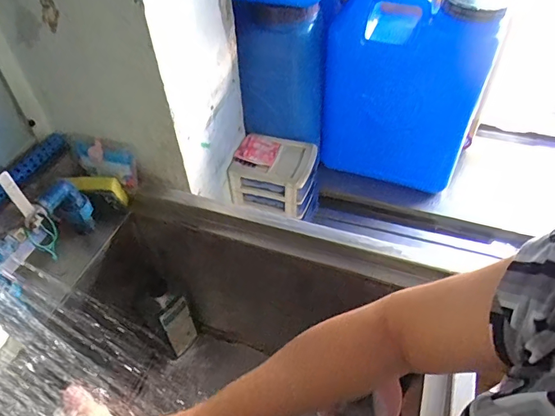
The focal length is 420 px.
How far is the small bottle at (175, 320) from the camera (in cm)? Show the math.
Endpoints: (166, 291), (185, 351)
Actual span ≈ 13.2 cm
Span in the image = √((185 − 166)² + (351 − 291)²) = 63 px
Distance from the camera = focal length × actual span ÷ span in the image = 420 × 13.2 ÷ 63 = 88.0 cm
